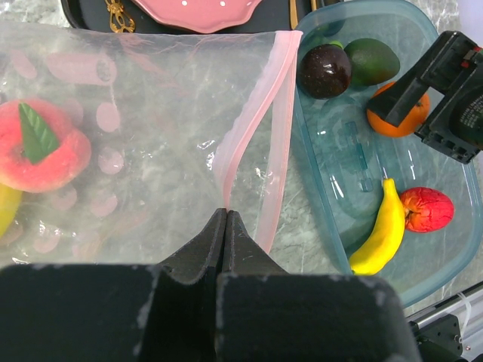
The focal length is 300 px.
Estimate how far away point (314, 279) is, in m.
0.033
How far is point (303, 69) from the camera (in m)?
0.357
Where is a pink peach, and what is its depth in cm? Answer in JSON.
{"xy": [41, 147], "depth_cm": 24.9}
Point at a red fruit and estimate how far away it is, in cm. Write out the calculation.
Position in the image: (426, 210)
Edge pixels: (424, 187), (432, 231)
Size in pixels = √((432 − 424)² + (231 − 187)²) = 45 px
Physical size ≈ 6.2 cm
Depth = focal length × physical size / size in pixels = 300 × 6.2 / 45 = 41.3 cm
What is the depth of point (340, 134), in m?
0.418
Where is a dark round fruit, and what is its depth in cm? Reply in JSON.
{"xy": [326, 69], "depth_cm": 34.4}
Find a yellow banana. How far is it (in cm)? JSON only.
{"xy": [377, 234], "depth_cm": 39.7}
